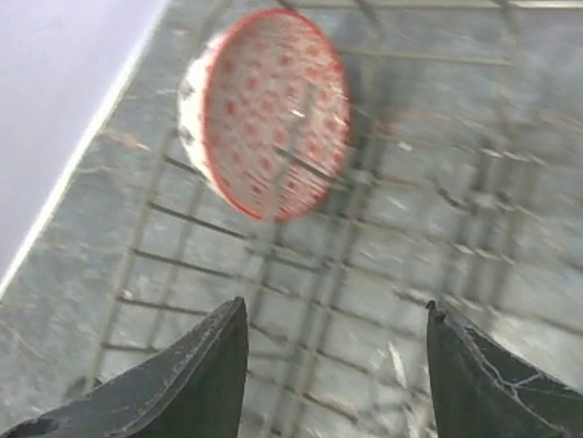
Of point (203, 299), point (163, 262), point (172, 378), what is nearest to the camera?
point (172, 378)

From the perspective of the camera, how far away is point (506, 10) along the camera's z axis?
36.3cm

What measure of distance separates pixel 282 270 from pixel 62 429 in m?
0.336

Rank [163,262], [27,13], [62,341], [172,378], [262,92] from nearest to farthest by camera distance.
[172,378] < [262,92] < [163,262] < [62,341] < [27,13]

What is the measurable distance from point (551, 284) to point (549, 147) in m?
0.076

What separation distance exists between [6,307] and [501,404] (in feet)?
1.899

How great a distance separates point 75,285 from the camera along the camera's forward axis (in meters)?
0.528

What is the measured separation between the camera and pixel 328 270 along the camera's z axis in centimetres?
38.9

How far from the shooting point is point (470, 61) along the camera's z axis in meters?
0.368

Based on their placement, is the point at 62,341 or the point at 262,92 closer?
the point at 262,92

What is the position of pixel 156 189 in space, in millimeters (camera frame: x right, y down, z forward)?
(-108, -23, 500)

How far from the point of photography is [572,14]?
0.338 meters

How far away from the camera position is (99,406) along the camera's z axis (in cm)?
8.5

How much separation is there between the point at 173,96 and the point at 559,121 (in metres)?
0.312

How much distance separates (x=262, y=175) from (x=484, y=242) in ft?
0.451

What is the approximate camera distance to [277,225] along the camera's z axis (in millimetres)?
420

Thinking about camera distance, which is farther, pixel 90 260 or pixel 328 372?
pixel 90 260

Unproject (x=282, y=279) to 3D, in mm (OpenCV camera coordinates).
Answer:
(-6, 41, 408)

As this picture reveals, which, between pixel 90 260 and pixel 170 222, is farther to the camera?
pixel 90 260

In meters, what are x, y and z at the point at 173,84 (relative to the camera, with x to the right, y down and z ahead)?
(-0.097, -0.111, 0.519)

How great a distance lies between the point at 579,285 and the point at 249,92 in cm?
21.8

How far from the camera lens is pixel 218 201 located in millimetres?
458

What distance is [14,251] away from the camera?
26.25 inches
